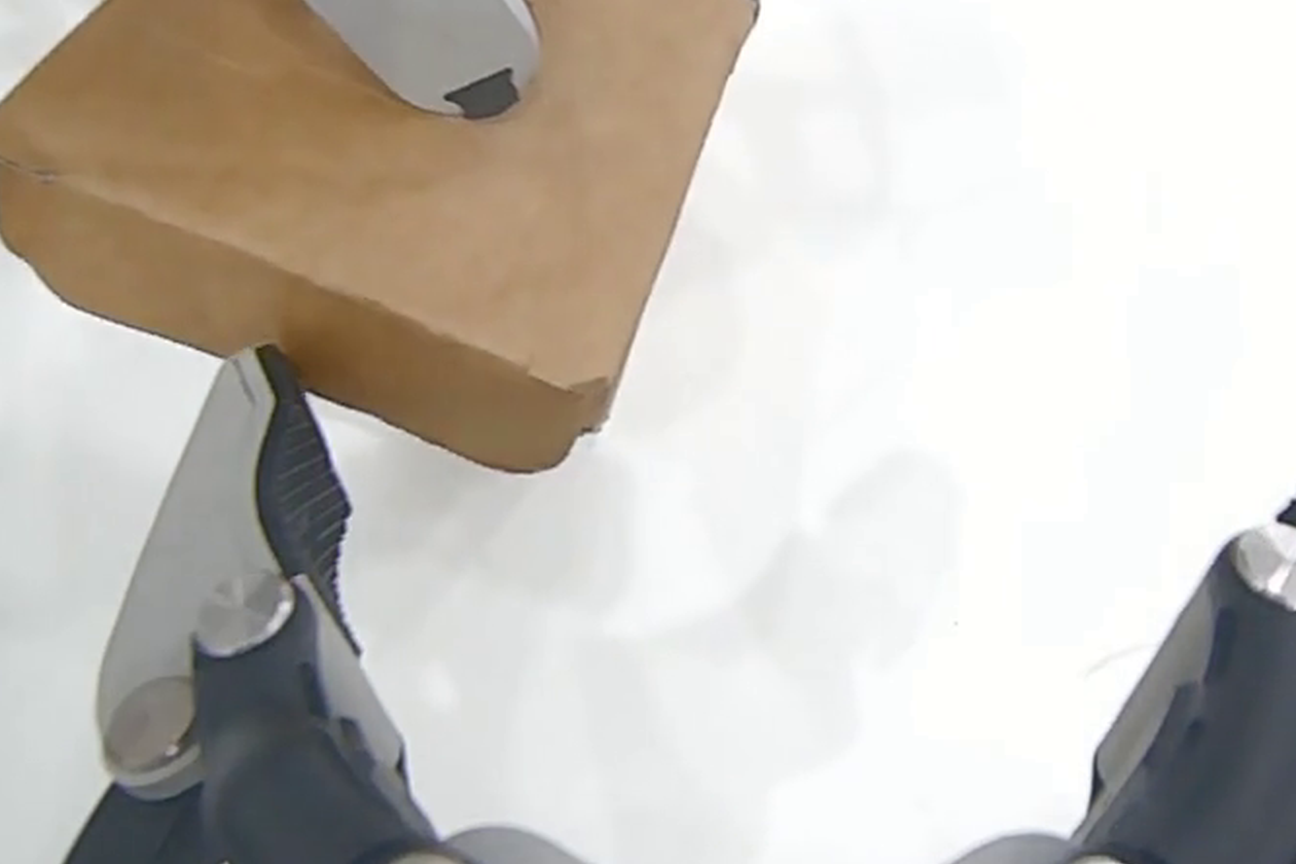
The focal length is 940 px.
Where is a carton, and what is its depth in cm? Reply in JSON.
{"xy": [176, 113], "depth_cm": 11.8}
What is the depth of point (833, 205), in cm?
24.6
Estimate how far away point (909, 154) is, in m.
0.252
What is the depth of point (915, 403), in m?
0.246
